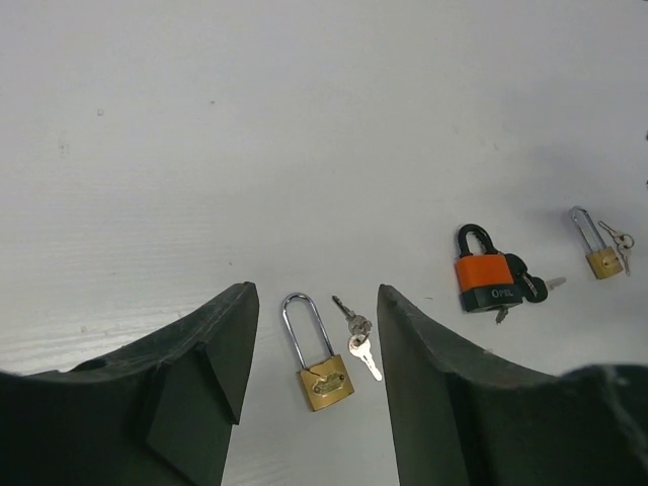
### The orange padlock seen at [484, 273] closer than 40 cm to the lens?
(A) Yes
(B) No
(A) Yes

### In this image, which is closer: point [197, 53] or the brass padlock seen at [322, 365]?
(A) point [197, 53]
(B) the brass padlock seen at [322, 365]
(B) the brass padlock seen at [322, 365]

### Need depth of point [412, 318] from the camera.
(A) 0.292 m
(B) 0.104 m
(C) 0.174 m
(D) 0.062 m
(B) 0.104 m

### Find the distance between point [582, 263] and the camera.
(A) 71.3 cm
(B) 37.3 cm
(B) 37.3 cm

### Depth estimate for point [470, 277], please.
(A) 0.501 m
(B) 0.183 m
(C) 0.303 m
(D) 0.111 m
(C) 0.303 m

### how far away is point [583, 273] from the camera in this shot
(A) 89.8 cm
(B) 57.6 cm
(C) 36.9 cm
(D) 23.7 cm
(C) 36.9 cm

